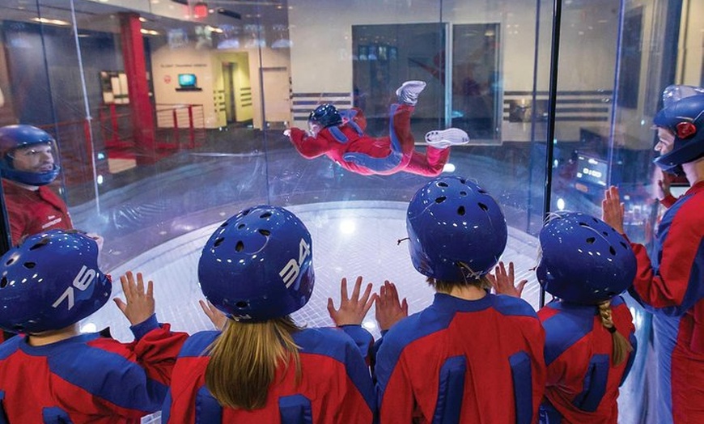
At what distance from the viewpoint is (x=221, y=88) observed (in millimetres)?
4227

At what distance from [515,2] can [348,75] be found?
51.2 inches

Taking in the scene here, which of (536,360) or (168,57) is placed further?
(168,57)

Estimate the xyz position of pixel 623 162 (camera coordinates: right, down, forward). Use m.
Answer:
(1.86, -0.34, 3.63)

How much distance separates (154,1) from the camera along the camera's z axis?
416cm

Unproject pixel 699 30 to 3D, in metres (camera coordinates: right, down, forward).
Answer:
(2.19, -1.14, 3.34)

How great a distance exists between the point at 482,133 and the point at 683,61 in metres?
1.39

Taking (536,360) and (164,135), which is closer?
(536,360)

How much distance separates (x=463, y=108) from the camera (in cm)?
401

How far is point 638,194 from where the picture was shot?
3.33 metres

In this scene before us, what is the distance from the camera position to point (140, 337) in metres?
1.50

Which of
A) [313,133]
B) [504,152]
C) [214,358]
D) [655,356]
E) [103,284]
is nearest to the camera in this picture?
[214,358]

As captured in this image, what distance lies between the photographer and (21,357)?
4.14 feet

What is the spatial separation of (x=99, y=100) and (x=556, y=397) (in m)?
4.88

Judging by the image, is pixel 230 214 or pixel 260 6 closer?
pixel 260 6

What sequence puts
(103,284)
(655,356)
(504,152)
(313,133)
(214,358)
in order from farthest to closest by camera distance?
(504,152) → (313,133) → (655,356) → (103,284) → (214,358)

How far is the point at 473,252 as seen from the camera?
1293 mm

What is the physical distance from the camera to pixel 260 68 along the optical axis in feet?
12.9

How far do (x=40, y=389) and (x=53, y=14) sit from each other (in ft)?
12.0

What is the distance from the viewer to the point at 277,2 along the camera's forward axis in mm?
3900

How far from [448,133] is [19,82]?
9.09ft

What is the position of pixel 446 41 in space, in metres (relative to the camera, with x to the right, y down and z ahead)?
(0.66, -1.19, 3.69)

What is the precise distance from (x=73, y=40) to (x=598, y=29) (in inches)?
166
